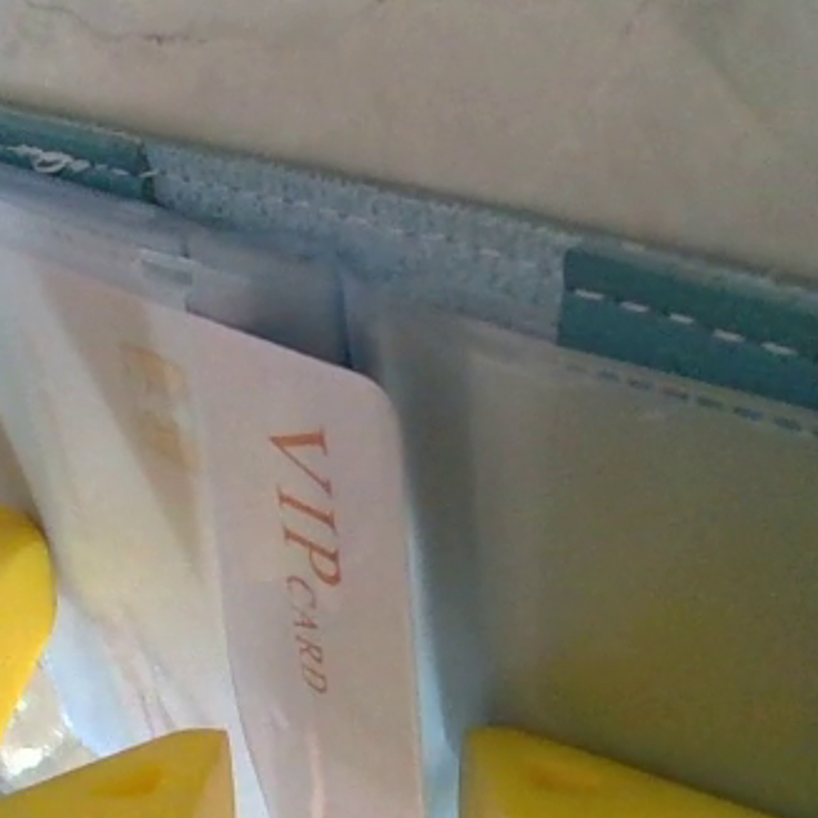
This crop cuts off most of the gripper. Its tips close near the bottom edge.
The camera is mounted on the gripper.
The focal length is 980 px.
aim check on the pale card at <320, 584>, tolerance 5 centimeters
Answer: Yes.
